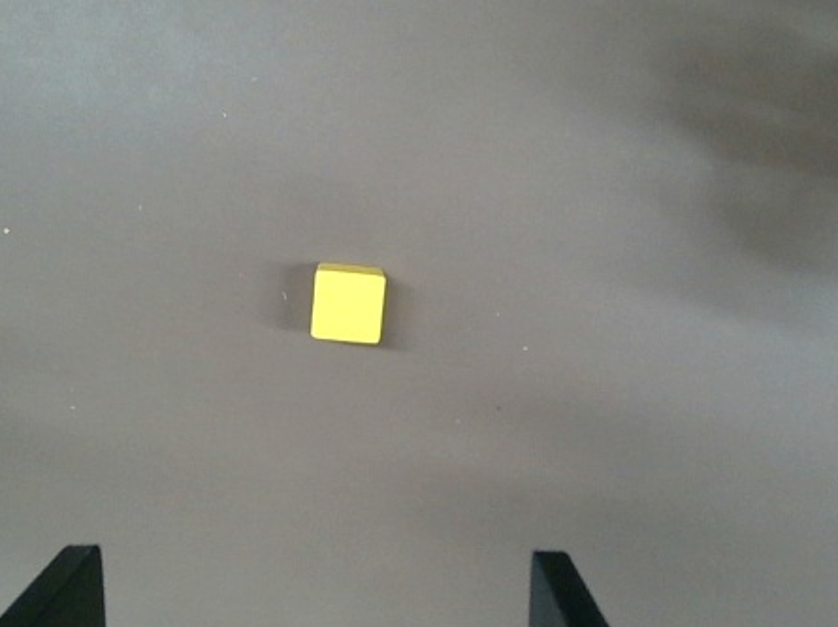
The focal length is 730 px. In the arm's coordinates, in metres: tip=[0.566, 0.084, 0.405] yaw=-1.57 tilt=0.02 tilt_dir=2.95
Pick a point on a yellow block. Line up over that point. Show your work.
Yellow block: at (349, 292)
Going straight down, the gripper lands at: (353, 321)
Error right in the picture ~ -0.003 m
Error up in the picture ~ 0.020 m
Picture right, in the arm's axes = (cos(yaw), sin(yaw)) = (cos(-1.57), sin(-1.57)) = (0.001, -1.000)
Picture up, in the arm's axes = (-sin(yaw), cos(yaw)) = (1.000, 0.001)
Move = error right * picture right + error up * picture up = -0.003 * (0.001, -1.000) + 0.020 * (1.000, 0.001) = (0.020, 0.003) m
Goal = tip + move = (0.566, 0.084) + (0.020, 0.003) = (0.586, 0.087) m
Distance to move = sqrt(0.020**2 + 0.003**2) = 0.02022 m
Lined up to begin with (within 0.02 m)? 0.02022 >= 0.02, so no
